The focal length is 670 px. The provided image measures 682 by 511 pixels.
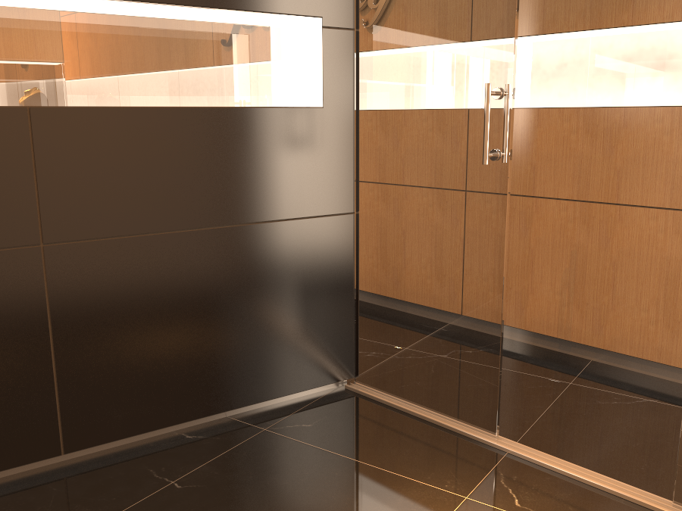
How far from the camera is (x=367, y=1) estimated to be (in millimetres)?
3106

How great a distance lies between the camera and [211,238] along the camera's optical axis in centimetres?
296

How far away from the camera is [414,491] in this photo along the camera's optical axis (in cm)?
257

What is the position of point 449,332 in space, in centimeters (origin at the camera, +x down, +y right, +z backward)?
(35, 49, -305)

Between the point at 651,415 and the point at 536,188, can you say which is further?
the point at 536,188

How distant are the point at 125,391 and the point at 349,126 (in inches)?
62.9

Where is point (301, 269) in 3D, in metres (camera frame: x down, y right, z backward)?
(0.07, -0.19, -3.25)

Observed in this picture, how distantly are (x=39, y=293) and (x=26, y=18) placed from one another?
40.0 inches

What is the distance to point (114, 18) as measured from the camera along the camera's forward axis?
2590mm

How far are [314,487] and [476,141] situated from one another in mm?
1543

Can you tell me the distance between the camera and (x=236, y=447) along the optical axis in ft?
9.59

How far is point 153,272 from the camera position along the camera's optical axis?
112 inches

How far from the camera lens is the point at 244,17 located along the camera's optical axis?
2882 millimetres

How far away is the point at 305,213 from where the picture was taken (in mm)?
3212

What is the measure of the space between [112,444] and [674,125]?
3.08m

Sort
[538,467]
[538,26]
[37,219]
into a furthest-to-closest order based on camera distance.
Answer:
[538,26] > [538,467] > [37,219]

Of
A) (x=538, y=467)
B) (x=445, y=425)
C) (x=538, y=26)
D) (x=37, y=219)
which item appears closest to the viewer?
(x=37, y=219)

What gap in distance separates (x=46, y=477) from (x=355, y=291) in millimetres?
1625

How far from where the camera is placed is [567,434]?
9.94 ft

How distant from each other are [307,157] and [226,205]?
463 mm

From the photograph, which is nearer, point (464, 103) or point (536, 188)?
point (464, 103)

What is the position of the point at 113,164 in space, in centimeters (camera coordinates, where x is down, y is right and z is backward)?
(-36, -91, -267)

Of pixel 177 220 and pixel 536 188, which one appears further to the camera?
pixel 536 188
